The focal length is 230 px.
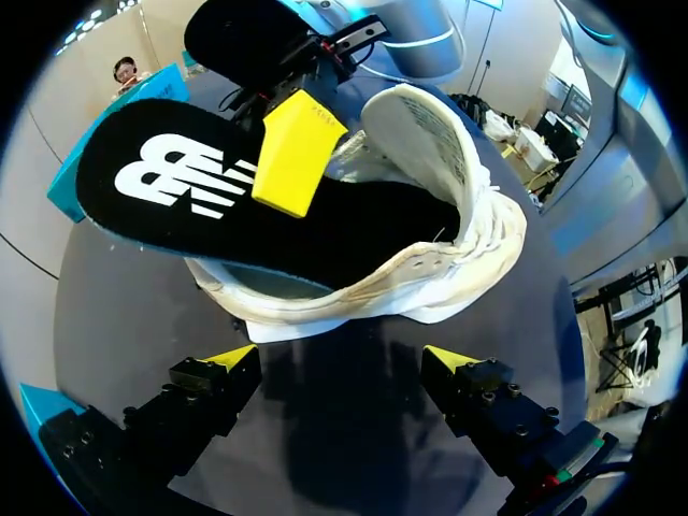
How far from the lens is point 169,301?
193mm

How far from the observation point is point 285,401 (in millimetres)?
162

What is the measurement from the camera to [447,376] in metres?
0.074

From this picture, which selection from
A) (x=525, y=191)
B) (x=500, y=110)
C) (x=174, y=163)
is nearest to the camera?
(x=174, y=163)

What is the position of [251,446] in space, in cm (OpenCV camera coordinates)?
(-8.2, 16.4, 14.2)

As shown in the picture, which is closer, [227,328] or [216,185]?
[216,185]

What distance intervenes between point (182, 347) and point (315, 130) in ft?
0.740

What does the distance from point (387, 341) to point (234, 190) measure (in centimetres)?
16.4

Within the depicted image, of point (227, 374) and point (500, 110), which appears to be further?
point (500, 110)

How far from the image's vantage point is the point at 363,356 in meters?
0.179

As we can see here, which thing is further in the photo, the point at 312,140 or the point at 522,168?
the point at 522,168

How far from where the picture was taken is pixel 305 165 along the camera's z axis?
7.4 cm

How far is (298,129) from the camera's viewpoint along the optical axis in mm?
67

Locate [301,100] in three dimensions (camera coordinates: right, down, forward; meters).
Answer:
(-0.014, -0.058, 0.065)

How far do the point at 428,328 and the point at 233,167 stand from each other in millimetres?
189

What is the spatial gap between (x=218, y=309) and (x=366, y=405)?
160mm

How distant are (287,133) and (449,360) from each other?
10.5cm

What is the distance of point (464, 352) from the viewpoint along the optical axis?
17.7 cm

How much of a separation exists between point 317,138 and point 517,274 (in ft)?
0.847

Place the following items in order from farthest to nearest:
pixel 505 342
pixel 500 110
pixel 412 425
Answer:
1. pixel 500 110
2. pixel 505 342
3. pixel 412 425

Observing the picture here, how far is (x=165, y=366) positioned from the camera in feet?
0.542

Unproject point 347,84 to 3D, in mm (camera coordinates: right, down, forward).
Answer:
(12, -379, 373)

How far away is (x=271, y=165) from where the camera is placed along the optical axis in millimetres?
67
